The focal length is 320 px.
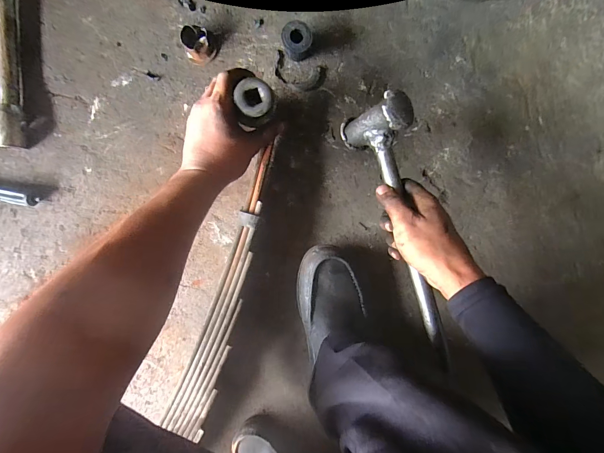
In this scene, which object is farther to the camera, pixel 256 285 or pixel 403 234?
pixel 256 285

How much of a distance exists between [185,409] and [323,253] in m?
0.337

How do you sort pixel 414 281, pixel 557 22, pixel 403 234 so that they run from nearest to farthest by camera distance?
1. pixel 403 234
2. pixel 414 281
3. pixel 557 22

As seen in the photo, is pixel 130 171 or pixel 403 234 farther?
pixel 130 171

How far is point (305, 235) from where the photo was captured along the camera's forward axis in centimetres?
56.2

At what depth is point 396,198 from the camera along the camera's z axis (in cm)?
37.9

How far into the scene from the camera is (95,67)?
1.753ft

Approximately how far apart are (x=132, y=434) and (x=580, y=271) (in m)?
0.730

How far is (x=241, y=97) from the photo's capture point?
1.292ft

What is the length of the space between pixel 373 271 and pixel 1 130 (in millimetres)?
644

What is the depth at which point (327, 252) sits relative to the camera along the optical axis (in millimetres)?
508

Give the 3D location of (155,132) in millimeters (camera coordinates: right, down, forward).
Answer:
(-247, -159, 541)

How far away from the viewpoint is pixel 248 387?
0.592 metres

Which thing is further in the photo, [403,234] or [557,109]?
[557,109]

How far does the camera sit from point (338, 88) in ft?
1.781

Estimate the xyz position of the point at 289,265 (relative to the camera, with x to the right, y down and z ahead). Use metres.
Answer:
(-0.021, 0.068, 0.561)

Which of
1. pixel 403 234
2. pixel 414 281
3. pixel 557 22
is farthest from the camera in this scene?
pixel 557 22

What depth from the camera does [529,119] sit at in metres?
0.545

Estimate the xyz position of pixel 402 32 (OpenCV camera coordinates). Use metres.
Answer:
(0.168, -0.323, 0.536)

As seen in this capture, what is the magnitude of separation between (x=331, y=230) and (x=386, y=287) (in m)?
0.137

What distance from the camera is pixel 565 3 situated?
0.529m

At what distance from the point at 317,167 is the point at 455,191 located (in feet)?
0.797

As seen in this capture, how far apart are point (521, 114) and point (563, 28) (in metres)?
0.153
